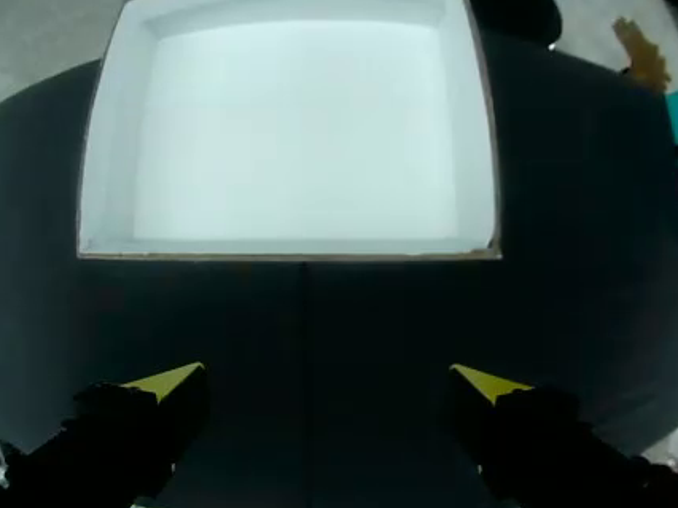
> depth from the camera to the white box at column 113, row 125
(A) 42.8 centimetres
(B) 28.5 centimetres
B
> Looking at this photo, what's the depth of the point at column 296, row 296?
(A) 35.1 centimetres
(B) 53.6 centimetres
A
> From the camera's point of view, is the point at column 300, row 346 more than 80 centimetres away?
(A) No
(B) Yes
A
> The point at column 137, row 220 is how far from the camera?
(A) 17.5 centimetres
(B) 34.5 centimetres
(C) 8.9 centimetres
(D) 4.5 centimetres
B
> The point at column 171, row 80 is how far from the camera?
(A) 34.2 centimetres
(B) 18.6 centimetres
A
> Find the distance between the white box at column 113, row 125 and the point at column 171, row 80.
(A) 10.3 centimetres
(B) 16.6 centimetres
A
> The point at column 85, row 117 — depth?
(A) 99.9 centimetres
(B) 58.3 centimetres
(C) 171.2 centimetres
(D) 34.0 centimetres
D
